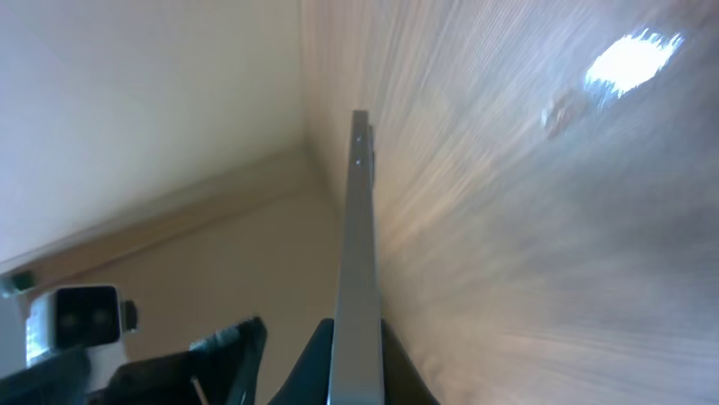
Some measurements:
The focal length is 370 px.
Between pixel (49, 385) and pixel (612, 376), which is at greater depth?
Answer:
Pixel (612, 376).
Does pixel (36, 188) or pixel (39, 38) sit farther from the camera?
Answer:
Pixel (36, 188).
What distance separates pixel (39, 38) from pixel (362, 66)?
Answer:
37 cm.
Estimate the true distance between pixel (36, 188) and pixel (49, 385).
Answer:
66 cm.
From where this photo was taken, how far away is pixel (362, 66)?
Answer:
43 cm.
